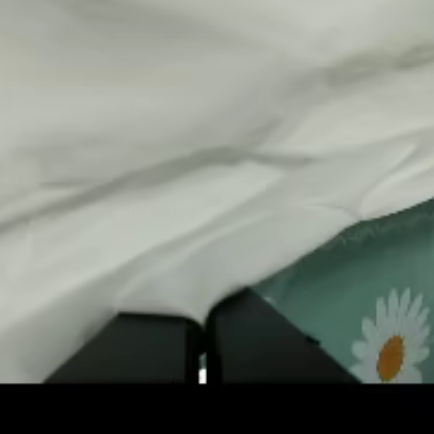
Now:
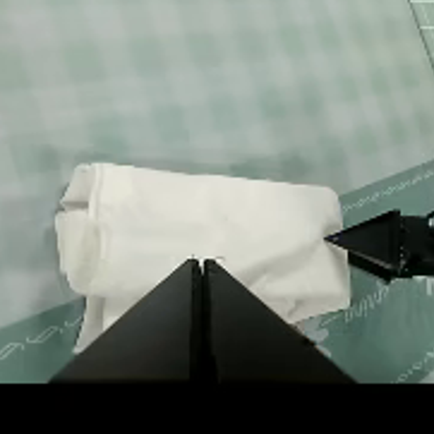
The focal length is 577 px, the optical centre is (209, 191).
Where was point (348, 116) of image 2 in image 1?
out of view
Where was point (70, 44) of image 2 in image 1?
out of view
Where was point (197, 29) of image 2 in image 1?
out of view
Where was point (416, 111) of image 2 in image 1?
out of view
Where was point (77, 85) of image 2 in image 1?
out of view
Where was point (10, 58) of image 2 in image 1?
out of view
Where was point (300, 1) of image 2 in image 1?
out of view
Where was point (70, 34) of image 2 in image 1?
out of view
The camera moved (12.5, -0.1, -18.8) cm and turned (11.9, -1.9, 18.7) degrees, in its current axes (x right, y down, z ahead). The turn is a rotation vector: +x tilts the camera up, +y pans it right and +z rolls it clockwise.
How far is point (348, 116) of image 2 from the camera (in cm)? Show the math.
Same point in image 1: out of view, so can't triangulate
Depth ≈ 77.2 cm
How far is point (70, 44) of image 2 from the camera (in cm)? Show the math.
Same point in image 1: out of view, so can't triangulate
Depth ≈ 55.5 cm
